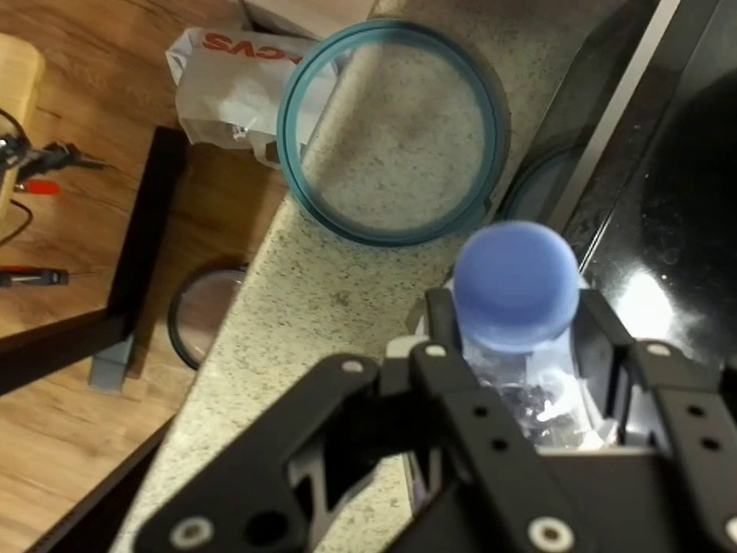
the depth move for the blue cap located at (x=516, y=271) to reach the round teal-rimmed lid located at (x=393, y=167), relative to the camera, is farther
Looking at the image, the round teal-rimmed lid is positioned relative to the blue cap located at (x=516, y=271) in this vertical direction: up.
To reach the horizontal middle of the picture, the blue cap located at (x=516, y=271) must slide left.
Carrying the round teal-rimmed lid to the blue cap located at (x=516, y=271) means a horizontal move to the right in the frame.
